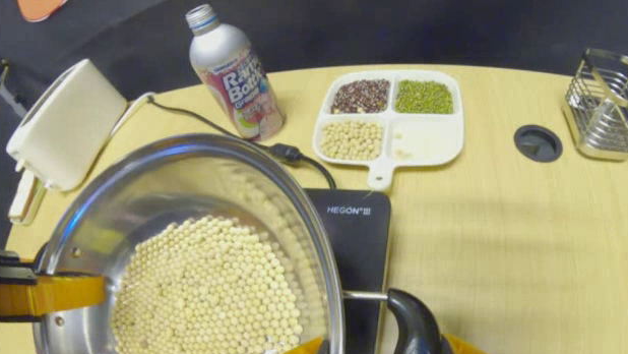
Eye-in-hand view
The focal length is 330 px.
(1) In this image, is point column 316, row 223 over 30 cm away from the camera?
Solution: No
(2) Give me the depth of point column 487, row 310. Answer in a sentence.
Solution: From the lens, point column 487, row 310 is about 20.4 cm away.
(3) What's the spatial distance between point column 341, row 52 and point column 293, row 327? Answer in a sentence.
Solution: As the crow flies, point column 341, row 52 to point column 293, row 327 is 49.7 cm.
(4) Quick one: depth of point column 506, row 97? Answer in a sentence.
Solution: Point column 506, row 97 is at a depth of 33.6 cm.
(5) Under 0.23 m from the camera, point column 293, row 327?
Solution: Yes
